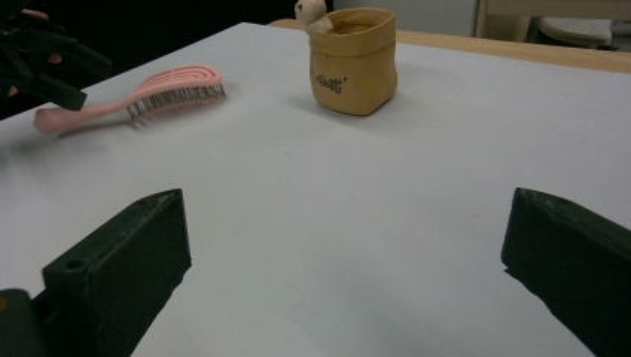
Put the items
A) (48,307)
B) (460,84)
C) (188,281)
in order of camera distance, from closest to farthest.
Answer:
(48,307) < (188,281) < (460,84)

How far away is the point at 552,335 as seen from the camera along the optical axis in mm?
140

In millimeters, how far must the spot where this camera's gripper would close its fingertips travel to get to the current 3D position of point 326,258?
90

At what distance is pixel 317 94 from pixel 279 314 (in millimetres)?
216

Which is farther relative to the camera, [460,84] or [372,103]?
[460,84]

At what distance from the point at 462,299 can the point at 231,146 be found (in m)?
0.230

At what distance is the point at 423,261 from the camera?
0.586ft

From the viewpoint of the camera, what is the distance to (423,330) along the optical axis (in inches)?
5.95

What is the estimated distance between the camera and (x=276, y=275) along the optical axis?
0.621 ft

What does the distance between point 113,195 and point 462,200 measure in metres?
0.280

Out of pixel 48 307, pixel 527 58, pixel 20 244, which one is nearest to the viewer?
pixel 48 307

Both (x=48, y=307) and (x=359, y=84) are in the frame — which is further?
(x=359, y=84)

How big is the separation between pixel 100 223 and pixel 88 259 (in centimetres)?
23.5

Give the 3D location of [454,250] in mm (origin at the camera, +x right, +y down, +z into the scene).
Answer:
(78, 41, 180)

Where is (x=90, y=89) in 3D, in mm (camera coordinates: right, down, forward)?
(-364, -143, 519)

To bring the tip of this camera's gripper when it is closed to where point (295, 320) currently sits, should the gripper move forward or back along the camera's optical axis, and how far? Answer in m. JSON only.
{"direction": "forward", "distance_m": 0.054}

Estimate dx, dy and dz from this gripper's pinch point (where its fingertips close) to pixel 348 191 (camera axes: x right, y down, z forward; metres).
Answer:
(0.016, 0.003, 0.120)

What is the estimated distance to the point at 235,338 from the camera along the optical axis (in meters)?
0.165

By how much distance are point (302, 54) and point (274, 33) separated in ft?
0.476

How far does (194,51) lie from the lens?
57.8 centimetres

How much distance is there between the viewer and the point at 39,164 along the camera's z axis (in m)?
0.352

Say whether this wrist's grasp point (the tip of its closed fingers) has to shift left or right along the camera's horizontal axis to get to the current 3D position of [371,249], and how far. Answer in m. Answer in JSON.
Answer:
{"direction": "right", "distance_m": 0.025}

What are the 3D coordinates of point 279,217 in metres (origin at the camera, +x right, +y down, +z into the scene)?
(-0.025, 0.028, 0.224)

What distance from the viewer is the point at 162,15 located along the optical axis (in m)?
1.187

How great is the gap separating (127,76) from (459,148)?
0.534 metres

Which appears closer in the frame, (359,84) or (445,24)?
(359,84)

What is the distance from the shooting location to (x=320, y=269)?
0.612 ft
